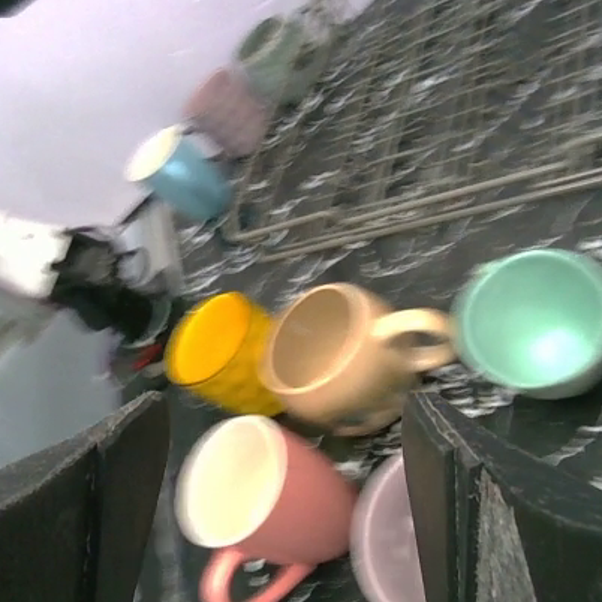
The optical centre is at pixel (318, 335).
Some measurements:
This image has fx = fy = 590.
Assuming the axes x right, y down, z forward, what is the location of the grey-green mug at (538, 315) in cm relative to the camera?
(14.1, -1.3, 37.7)
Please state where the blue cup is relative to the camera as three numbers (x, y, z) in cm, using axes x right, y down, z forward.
(-17.3, -19.7, 68.3)
